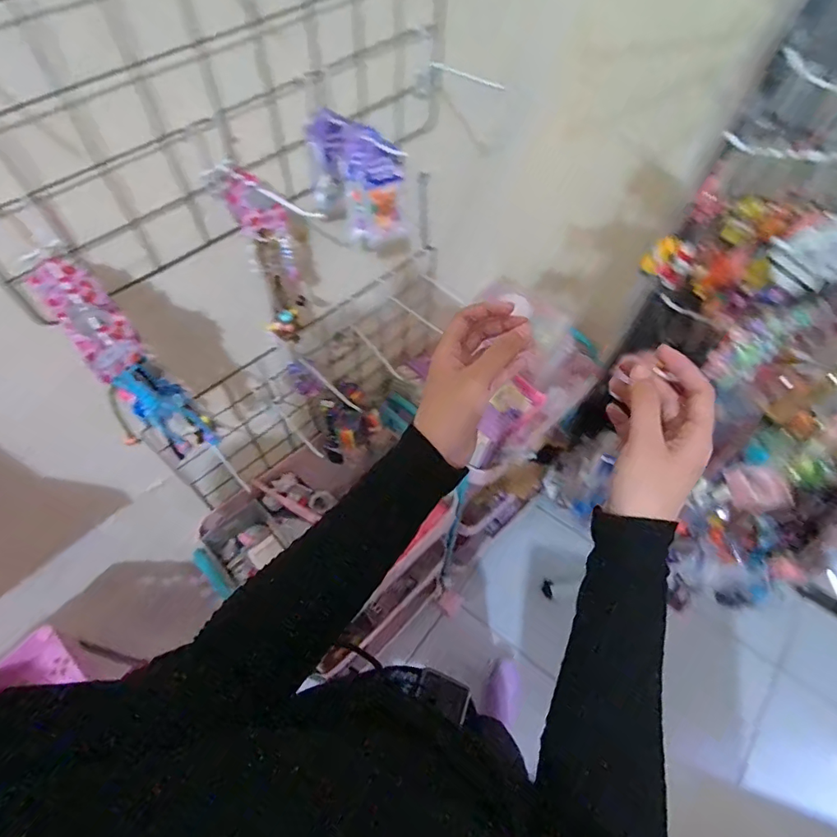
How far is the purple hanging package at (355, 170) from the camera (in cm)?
52.0
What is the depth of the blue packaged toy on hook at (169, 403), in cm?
47.4
